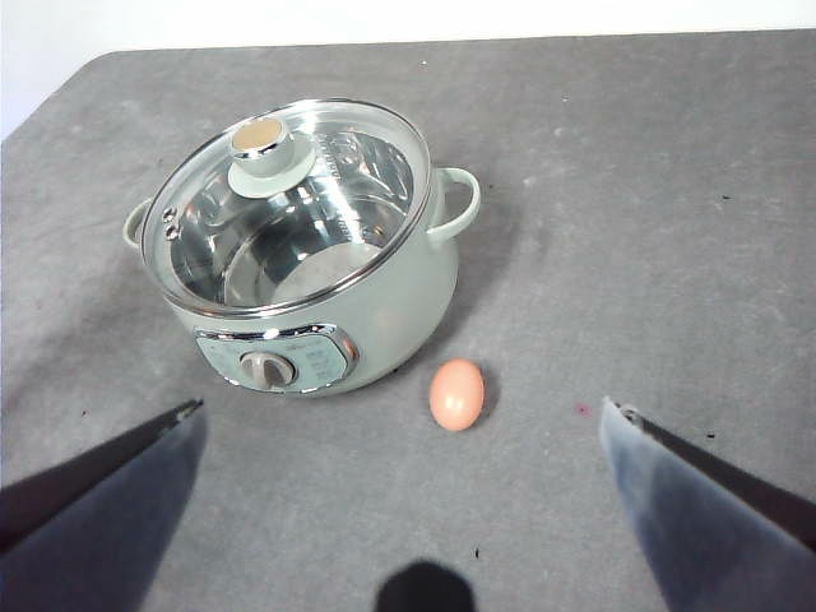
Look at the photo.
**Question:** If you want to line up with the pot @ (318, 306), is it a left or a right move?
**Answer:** Left, judging by the image.

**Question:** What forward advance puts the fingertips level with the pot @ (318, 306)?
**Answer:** Roughly 25 centimetres ahead of the tips.

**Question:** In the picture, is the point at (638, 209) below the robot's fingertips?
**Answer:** No.

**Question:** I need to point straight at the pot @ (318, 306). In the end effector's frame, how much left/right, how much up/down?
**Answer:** Shift 7 centimetres to the left and 7 centimetres down.

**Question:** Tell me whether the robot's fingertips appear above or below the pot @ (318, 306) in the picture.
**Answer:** In the picture, the robot's fingertips are below the pot @ (318, 306).

